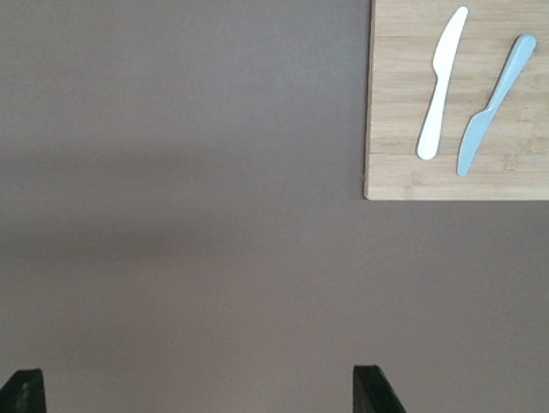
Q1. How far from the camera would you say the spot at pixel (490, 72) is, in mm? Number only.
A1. 604

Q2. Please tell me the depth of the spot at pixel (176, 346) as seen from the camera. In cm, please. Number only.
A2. 65.3

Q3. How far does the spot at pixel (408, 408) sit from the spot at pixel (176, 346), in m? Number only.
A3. 0.310

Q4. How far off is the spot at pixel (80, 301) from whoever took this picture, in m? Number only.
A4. 0.631

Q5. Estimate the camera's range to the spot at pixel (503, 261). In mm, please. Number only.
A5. 665

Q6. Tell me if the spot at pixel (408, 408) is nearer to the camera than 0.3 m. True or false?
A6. false

